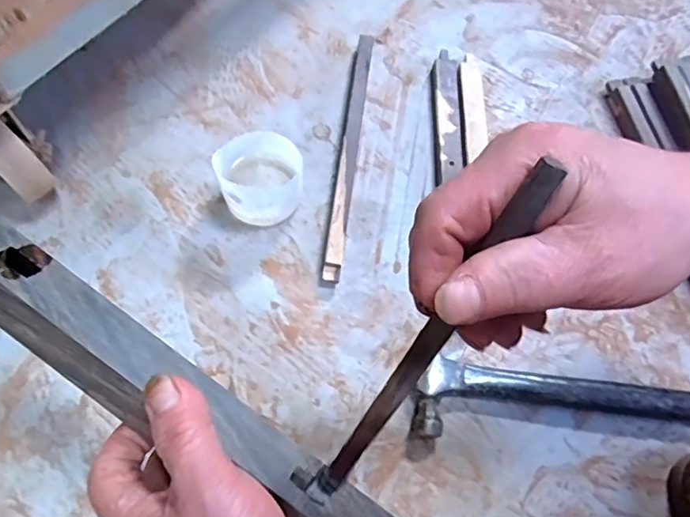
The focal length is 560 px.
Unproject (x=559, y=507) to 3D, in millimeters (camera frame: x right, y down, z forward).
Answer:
(221, 257, 579)

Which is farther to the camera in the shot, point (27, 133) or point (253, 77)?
point (253, 77)

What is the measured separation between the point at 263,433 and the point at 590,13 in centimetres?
82.7

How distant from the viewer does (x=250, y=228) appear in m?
0.684

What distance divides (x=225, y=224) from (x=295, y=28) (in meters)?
0.322

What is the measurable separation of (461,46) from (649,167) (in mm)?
674

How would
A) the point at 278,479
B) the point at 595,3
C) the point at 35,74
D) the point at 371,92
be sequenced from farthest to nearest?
the point at 595,3, the point at 371,92, the point at 35,74, the point at 278,479

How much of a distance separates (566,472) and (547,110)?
1.521ft

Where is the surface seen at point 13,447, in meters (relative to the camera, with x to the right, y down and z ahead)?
(-0.343, 0.196, 0.584)

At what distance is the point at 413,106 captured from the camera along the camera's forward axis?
0.761 m

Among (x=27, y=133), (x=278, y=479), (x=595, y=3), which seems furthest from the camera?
(x=595, y=3)

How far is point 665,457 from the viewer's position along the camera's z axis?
60.0cm

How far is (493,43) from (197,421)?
733mm

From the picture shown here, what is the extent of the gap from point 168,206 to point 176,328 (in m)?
0.157

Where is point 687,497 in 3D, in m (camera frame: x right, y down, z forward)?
(0.349, 0.244, 0.573)

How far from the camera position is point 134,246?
0.673 metres

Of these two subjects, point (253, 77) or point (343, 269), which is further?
point (253, 77)

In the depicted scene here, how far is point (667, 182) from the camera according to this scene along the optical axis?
0.191 meters

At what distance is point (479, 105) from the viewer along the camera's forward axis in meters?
0.758

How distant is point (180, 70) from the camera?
768 mm

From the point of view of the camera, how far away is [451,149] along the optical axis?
2.354 ft

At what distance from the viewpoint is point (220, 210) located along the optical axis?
695 millimetres

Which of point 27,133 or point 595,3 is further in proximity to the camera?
point 595,3
